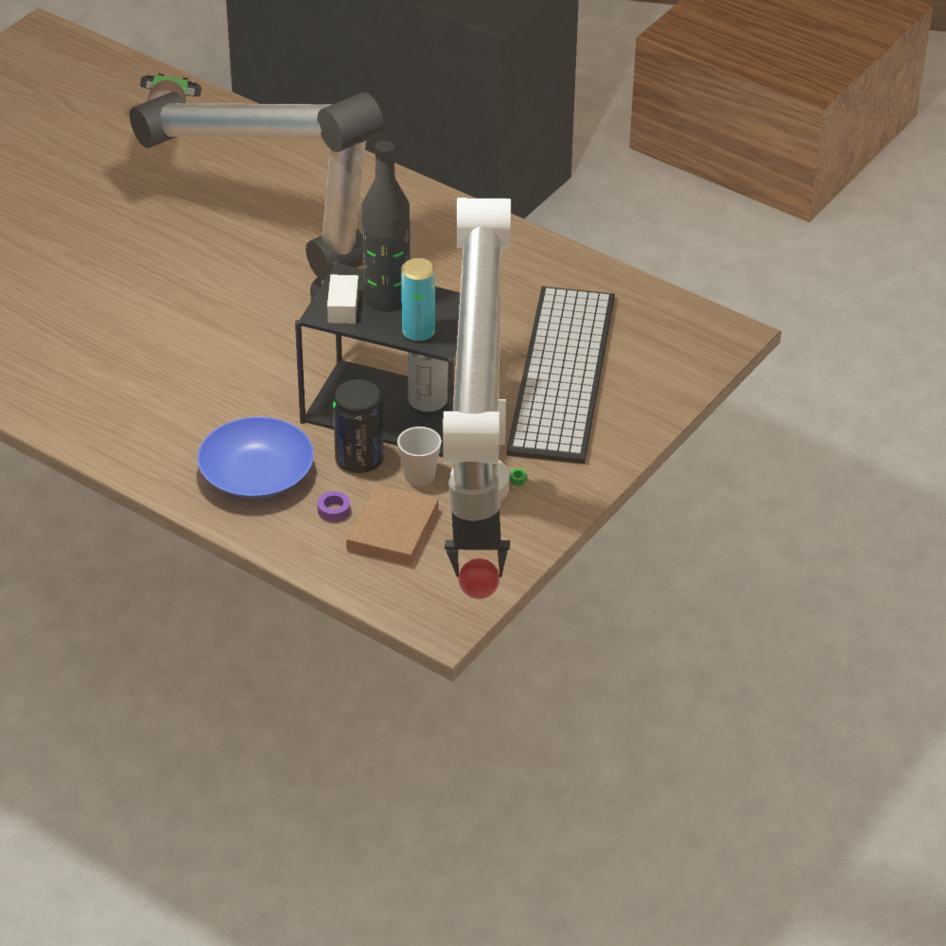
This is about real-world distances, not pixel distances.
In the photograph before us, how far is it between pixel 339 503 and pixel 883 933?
124.3 centimetres

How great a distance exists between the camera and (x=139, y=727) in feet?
16.07

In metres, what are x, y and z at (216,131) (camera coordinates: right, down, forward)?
(-0.435, -0.579, 4.441)

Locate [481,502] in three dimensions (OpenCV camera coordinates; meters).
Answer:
(0.011, 0.042, 3.718)

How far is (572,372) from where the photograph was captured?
4449mm

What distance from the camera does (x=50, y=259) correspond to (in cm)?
468.2

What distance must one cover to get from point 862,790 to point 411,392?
1.17 metres

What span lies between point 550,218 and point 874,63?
0.82 m

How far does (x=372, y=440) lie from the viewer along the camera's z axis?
13.891 feet

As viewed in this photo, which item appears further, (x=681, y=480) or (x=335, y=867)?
(x=681, y=480)

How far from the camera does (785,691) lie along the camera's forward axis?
16.327ft

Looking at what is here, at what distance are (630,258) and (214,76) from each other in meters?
1.22

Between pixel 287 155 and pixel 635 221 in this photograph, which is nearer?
pixel 287 155

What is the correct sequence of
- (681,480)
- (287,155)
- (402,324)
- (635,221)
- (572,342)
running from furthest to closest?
1. (635,221)
2. (681,480)
3. (287,155)
4. (572,342)
5. (402,324)

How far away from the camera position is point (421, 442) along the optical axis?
426.6 centimetres

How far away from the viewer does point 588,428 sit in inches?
171.12

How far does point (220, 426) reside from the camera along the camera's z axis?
14.123 feet
